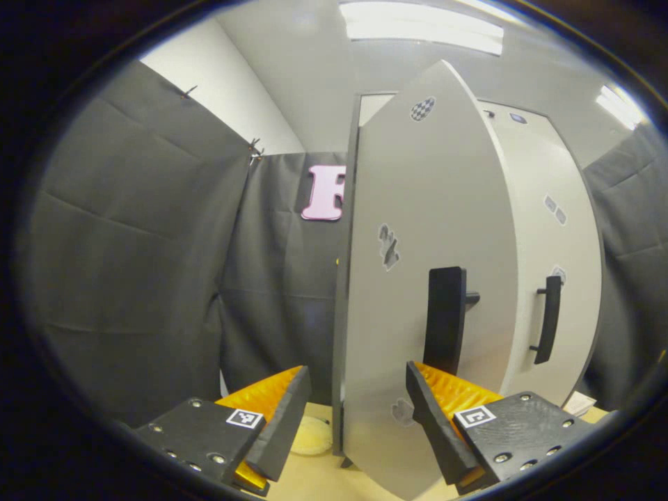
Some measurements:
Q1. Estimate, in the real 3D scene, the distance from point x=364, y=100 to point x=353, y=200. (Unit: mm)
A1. I'd say 317 millimeters.

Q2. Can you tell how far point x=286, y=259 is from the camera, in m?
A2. It's roughly 0.927 meters from the lens.

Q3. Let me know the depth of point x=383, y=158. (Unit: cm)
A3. About 32.5 centimeters.

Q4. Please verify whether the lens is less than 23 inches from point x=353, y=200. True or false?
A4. true

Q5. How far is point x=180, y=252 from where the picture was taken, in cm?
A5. Point x=180, y=252 sits about 74.5 centimeters away.

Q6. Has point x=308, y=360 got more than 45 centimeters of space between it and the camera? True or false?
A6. true

